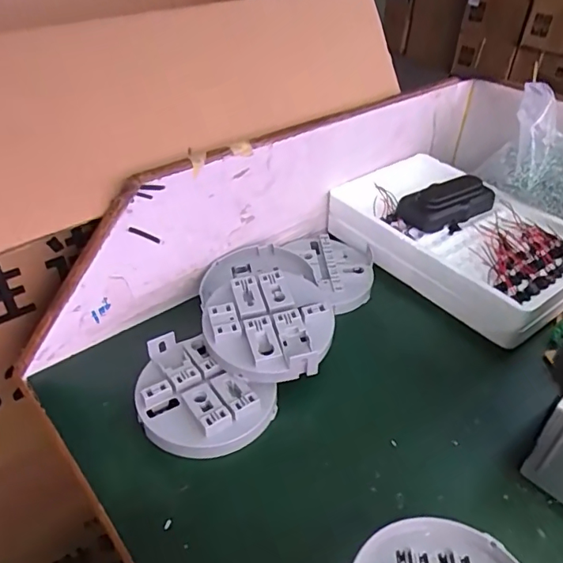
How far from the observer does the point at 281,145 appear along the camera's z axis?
44.9 cm

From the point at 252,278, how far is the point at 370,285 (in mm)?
131

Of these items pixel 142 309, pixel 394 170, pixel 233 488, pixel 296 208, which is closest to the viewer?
pixel 233 488

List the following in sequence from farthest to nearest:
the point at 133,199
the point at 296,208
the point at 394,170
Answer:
the point at 394,170
the point at 296,208
the point at 133,199

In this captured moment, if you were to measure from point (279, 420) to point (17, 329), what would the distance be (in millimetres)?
255

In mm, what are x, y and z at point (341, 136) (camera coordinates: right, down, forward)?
(60, -145, 498)

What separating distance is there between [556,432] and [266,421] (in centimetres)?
18.8

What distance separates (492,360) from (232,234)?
256mm

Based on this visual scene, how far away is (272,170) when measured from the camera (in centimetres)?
45.7

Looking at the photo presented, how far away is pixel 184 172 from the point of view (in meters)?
0.393

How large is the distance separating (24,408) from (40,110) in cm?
37.5

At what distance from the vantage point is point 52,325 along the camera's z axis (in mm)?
384

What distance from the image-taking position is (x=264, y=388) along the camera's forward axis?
1.215ft

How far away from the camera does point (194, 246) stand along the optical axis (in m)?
0.439

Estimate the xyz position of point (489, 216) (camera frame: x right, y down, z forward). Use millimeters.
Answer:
(216, -68, 519)

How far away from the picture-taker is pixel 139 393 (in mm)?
357

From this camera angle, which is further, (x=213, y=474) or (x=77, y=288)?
(x=77, y=288)

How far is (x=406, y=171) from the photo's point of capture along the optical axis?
1.929 ft

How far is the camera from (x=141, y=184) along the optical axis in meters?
0.371

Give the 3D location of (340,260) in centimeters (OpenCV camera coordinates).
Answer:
(5.9, -2.1, 50.2)

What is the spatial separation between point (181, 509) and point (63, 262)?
0.829ft

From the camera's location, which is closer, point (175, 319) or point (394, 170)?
point (175, 319)

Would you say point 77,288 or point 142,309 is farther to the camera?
point 142,309
